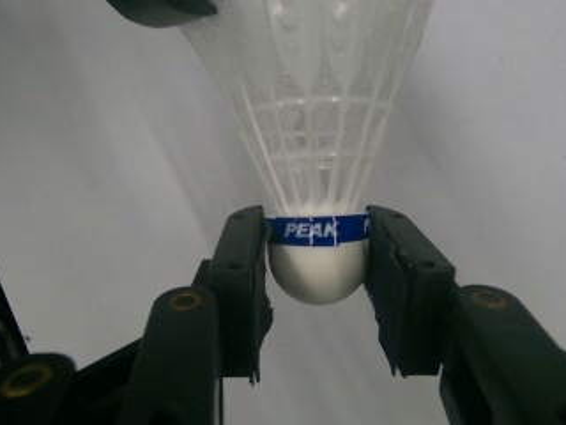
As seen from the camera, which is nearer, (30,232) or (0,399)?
(0,399)

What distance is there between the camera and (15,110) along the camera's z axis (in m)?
0.17

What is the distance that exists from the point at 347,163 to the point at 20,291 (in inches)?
6.19

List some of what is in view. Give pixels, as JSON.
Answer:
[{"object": "blue band", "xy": [315, 231]}]

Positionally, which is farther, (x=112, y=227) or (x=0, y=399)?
(x=112, y=227)

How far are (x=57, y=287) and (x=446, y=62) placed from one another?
18.8 cm

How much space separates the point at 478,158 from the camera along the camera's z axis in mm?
156

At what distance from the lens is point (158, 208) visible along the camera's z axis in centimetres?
16.1

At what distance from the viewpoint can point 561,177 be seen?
15.3cm

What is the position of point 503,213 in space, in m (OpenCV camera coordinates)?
(0.088, 0.000, 0.153)

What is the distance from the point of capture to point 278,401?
15.0cm

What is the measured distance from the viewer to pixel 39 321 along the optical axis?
6.23 inches

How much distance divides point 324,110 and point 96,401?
5.9 cm

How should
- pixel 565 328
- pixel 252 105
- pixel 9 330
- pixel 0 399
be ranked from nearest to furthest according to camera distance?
pixel 0 399 → pixel 252 105 → pixel 565 328 → pixel 9 330

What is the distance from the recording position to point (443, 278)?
66 mm

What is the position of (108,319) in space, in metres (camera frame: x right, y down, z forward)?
(-0.071, 0.044, 0.157)

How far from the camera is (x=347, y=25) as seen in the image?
2.36 inches
